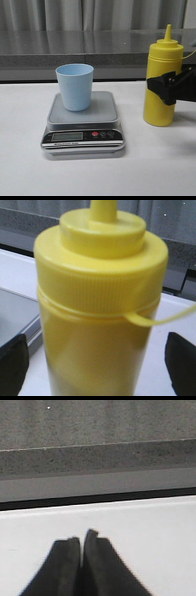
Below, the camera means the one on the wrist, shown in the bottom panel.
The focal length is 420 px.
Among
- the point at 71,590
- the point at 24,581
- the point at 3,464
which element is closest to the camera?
the point at 71,590

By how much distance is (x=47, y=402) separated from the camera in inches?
28.01

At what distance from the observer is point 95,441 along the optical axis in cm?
57.5

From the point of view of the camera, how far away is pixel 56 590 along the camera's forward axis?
3.56 inches

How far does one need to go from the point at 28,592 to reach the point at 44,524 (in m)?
0.487

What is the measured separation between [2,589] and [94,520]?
0.544 feet

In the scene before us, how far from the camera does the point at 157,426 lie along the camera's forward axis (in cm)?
62.3

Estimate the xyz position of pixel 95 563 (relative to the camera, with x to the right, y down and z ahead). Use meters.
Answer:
(-0.001, 0.016, 0.104)

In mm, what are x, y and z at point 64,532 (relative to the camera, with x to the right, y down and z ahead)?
(-44, 46, 559)

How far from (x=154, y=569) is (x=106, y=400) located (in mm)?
338

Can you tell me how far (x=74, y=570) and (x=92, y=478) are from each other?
502 millimetres

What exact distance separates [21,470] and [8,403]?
191mm

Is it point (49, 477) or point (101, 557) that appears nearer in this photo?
point (101, 557)

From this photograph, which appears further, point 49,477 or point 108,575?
point 49,477

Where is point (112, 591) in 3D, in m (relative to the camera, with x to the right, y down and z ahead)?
(0.003, 0.019, 0.090)

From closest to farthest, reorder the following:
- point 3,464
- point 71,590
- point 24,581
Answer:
point 71,590
point 24,581
point 3,464

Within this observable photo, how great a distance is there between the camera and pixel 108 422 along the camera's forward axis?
63.6 centimetres

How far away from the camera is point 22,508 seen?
61.4cm

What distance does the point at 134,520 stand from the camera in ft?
1.911

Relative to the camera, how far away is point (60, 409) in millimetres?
683

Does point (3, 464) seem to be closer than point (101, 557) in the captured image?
No

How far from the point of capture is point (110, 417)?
65.3 cm

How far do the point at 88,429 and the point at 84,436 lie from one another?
2.8 cm
